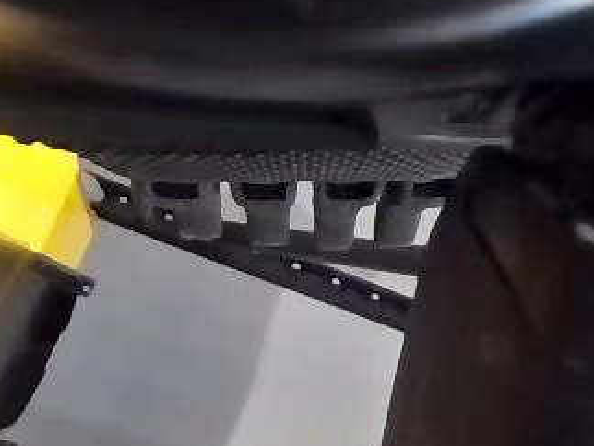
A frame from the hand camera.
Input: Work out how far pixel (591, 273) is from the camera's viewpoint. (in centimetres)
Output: roughly 4.6 cm
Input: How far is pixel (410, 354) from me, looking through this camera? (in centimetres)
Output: roughly 6.5 cm
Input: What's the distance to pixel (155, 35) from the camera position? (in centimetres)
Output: roughly 5.0 cm
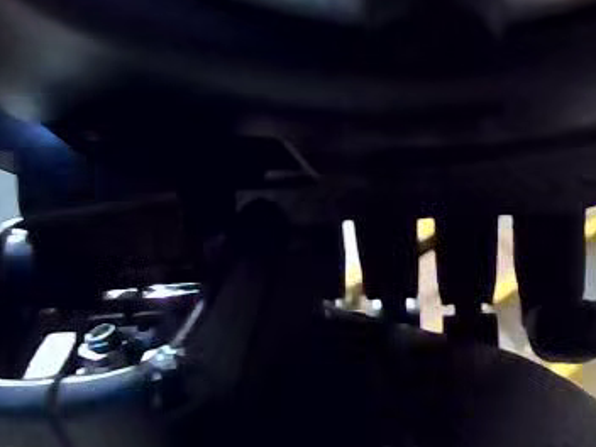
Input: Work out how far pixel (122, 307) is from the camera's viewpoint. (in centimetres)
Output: roughly 6.7 cm
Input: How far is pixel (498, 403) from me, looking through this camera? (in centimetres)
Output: roughly 7.4 cm
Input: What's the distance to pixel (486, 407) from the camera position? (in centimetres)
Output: roughly 7.3 cm
